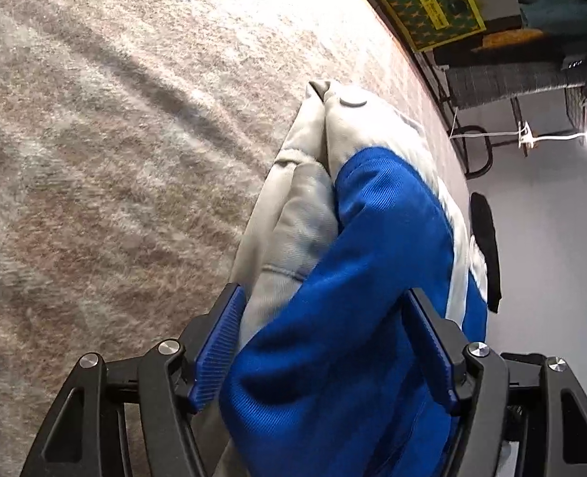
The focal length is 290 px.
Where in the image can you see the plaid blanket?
(107, 130)

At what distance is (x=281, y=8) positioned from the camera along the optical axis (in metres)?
0.171

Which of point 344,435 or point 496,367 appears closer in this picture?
point 496,367

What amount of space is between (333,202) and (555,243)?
1.551 m

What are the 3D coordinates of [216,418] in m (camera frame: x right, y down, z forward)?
(-0.034, 0.075, 0.102)

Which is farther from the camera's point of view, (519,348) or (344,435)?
(519,348)

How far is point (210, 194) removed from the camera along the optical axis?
12.5 cm

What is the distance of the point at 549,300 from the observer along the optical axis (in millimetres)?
938

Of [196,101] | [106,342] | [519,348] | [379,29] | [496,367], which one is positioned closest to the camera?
[496,367]

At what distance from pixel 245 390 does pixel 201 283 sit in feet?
0.160

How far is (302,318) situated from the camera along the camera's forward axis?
9.6cm

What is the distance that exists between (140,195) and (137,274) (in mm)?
30

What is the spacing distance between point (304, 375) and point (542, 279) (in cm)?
148.8

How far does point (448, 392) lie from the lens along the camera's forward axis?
6.5 cm

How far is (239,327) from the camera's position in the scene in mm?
110

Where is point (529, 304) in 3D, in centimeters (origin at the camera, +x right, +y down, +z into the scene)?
(108.5, 33.4, 100.7)

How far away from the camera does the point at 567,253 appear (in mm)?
942

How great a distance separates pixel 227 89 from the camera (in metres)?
0.135
